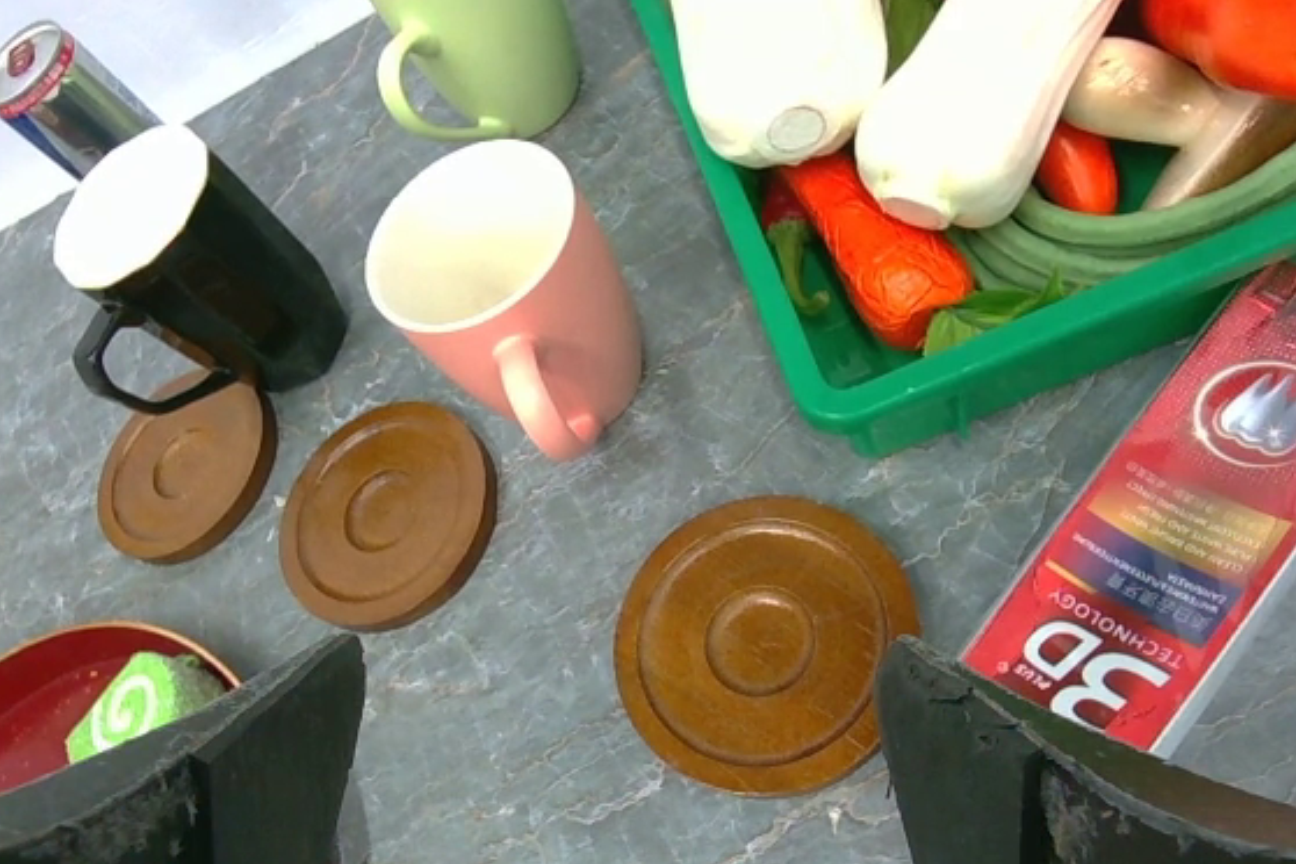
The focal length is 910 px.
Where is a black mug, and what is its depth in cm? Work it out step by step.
Location: (163, 238)
Edges: (168, 126), (219, 388)
Size in pixels = √((219 - 168)² + (388 - 126)²) = 267 px
Real size ≈ 11.5 cm
Distance from the camera = focal length × real size / size in pixels = 910 × 11.5 / 267 = 39.2 cm
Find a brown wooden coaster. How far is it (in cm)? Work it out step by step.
Location: (762, 614)
Edges: (712, 786), (810, 503)
Size in pixels = √((810 - 712)² + (786 - 503)²) = 299 px
Real size ≈ 10.7 cm
Distance from the camera = focal length × real size / size in pixels = 910 × 10.7 / 299 = 32.6 cm
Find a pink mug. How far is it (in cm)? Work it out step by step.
Location: (488, 265)
Edges: (411, 182), (634, 390)
Size in pixels = √((634 - 411)² + (390 - 182)²) = 305 px
Real size ≈ 11.6 cm
Distance from the camera = focal length × real size / size in pixels = 910 × 11.6 / 305 = 34.6 cm
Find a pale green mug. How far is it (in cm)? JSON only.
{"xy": [495, 52], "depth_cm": 42.2}
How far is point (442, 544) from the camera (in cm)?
38.9
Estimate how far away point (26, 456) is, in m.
0.54
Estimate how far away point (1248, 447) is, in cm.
26.0
